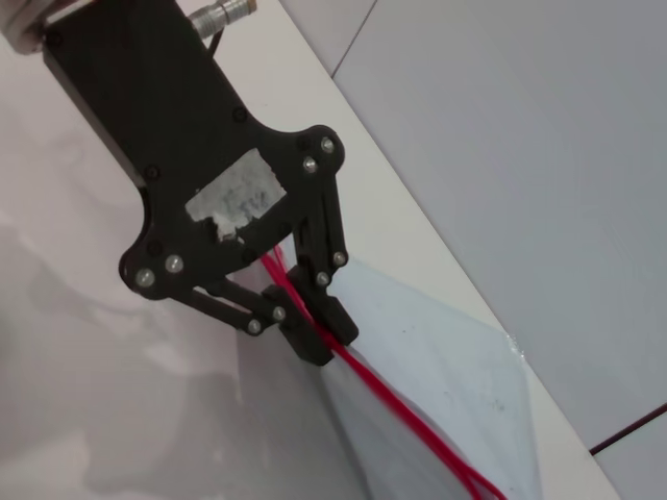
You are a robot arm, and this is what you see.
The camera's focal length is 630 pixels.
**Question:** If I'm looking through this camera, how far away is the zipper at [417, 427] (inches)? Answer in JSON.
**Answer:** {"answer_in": 14.5}

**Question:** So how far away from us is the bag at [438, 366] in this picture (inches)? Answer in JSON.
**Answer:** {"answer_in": 16.2}

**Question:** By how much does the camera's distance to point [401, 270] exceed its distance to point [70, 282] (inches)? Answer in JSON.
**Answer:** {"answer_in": 5.6}

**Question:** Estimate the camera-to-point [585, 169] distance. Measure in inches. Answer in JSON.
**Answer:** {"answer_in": 16.3}

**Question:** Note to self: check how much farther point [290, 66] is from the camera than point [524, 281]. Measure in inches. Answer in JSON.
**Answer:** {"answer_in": 4.9}

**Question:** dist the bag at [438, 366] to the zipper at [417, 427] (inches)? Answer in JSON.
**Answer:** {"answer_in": 2.2}

